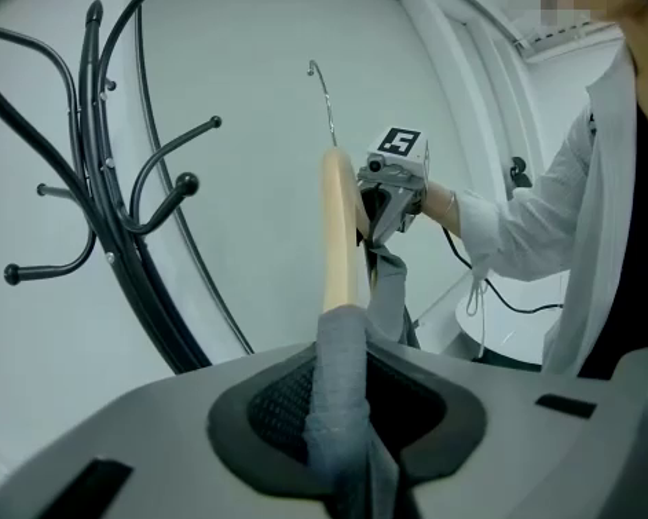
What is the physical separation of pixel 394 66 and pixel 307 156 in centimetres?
80.2

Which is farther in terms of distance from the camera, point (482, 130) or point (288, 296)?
point (482, 130)

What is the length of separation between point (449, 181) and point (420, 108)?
472 millimetres

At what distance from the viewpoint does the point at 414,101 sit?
2.982 ft

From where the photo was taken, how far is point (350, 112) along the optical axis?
0.772m

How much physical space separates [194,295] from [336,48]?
3.866 feet

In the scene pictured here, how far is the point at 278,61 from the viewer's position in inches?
24.26

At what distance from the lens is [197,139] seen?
0.572 m

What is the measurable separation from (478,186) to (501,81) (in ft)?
4.554

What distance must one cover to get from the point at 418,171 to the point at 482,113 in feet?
4.610

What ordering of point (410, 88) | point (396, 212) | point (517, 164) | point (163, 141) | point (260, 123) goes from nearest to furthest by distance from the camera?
1. point (396, 212)
2. point (163, 141)
3. point (260, 123)
4. point (410, 88)
5. point (517, 164)

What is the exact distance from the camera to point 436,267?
3.668 ft

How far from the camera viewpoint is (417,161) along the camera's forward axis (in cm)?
24.9

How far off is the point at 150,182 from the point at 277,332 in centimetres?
65.1

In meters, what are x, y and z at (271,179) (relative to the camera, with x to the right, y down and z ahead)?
(-0.187, -0.279, 0.693)

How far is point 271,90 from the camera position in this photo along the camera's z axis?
63.3cm

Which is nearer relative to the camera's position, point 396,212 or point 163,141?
point 396,212

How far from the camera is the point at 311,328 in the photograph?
2.729ft

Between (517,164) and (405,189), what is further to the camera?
(517,164)

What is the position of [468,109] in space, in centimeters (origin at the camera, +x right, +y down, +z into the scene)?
(90.0, -93.7, 93.3)

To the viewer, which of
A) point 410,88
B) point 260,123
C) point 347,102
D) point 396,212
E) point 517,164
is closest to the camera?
point 396,212

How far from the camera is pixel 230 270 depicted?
0.678 metres

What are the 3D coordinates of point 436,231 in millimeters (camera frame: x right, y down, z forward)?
(645, -152, 1081)
